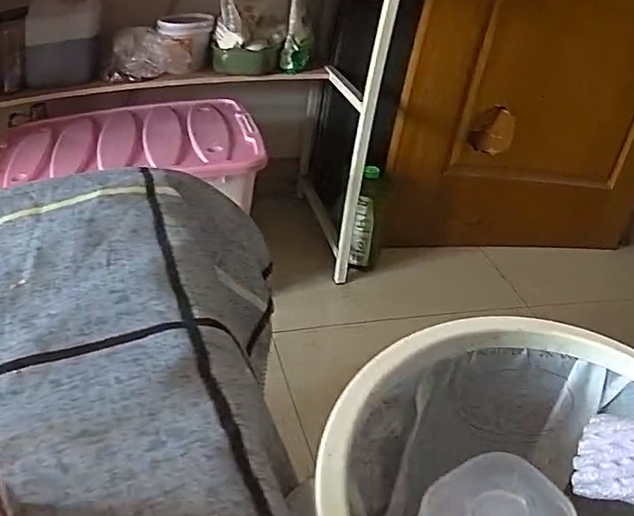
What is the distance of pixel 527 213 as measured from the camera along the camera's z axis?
136.0cm

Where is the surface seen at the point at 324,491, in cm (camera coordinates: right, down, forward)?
(0.1, 8.8, 20.0)

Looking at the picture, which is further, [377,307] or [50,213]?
[377,307]

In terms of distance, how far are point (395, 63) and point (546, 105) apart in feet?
1.191

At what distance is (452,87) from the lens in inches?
45.13

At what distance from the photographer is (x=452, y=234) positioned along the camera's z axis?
135.2 centimetres

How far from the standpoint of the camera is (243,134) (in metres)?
1.025

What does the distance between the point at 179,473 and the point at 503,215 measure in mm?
1281

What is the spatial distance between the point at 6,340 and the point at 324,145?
1158 millimetres

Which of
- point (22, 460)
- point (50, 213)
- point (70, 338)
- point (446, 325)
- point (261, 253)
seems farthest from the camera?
point (261, 253)

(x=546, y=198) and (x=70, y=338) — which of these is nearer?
(x=70, y=338)

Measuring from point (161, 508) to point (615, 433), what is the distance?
0.545ft

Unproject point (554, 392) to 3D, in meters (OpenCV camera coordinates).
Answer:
(0.142, 0.079, 0.306)

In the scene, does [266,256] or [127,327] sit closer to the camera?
[127,327]

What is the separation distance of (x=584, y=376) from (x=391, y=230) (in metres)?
1.026

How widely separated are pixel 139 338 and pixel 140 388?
3.9 cm

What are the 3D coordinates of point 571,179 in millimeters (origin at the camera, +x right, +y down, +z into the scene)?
(640, -227, 1333)

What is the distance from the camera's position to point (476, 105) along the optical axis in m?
1.179

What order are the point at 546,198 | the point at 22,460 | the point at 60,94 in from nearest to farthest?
the point at 22,460 < the point at 60,94 < the point at 546,198

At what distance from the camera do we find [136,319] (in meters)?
0.280

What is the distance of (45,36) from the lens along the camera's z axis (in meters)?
0.996

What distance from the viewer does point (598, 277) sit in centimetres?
136.7

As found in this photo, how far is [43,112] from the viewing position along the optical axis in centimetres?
111.5
